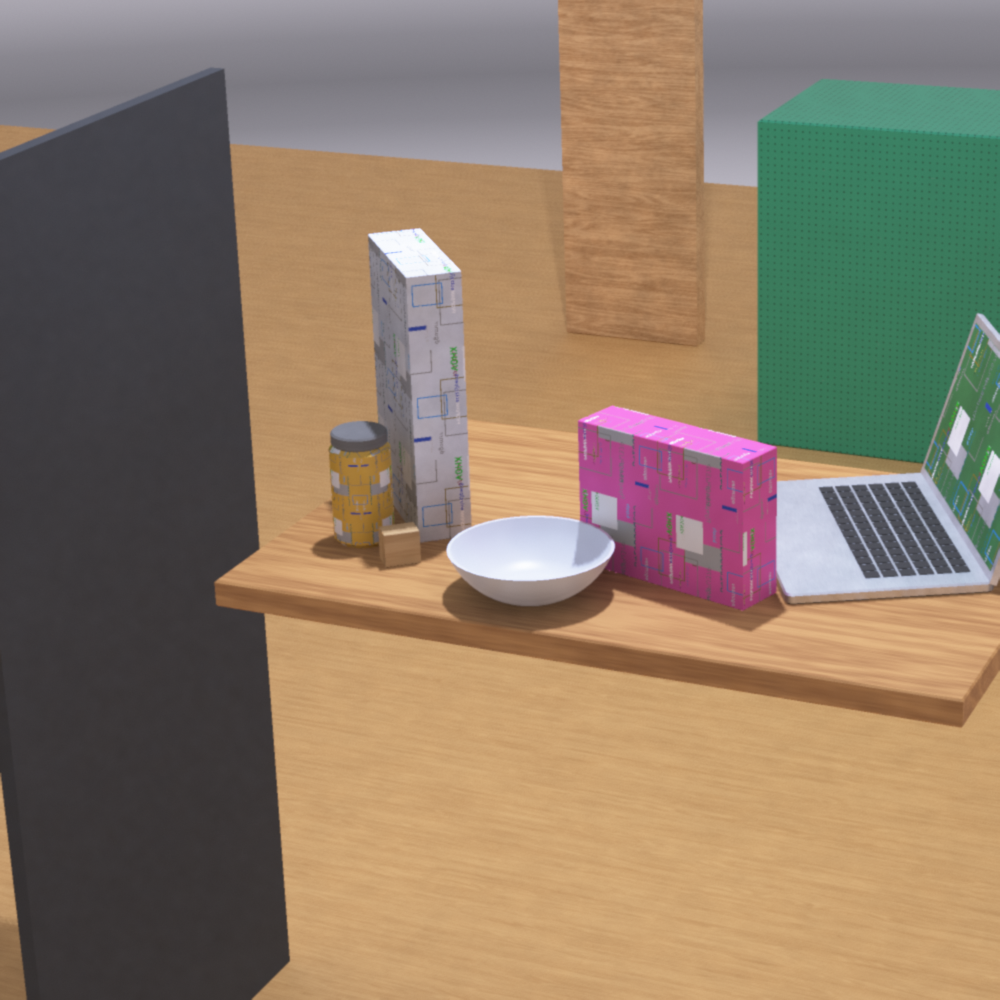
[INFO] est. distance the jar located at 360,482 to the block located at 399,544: 0.08 m
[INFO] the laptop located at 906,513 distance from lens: 2.90 m
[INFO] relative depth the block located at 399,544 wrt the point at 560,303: -3.76 m
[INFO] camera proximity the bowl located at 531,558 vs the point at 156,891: the bowl located at 531,558
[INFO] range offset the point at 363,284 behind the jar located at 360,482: 3.95 m
